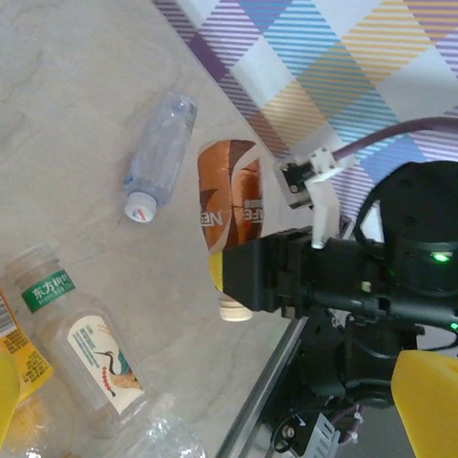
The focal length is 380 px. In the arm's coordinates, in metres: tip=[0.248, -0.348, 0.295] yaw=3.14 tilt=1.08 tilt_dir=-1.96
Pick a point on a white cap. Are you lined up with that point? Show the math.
White cap: pixel (140, 209)
Going straight down, the gripper lands at: (5, 414)
Error right in the image ≈ 0.081 m
Error up in the image ≈ 0.194 m
Image right, in the arm's axes = (cos(yaw), sin(yaw)) = (cos(3.14), sin(3.14)) = (-1.000, 0.002)
Image up, in the arm's axes = (-sin(yaw), cos(yaw)) = (-0.002, -1.000)
Move = error right * image right + error up * image up = 0.081 * (-1.000, 0.002) + 0.194 * (-0.002, -1.000) = (-0.081, -0.194) m
Goal = tip + move = (0.248, -0.348) + (-0.081, -0.194) = (0.167, -0.542) m
Distance to move = sqrt((-0.081)^2 + (-0.194)^2) = 0.210 m
Lined up (within 0.02 m)? 0.210 >= 0.02, so no
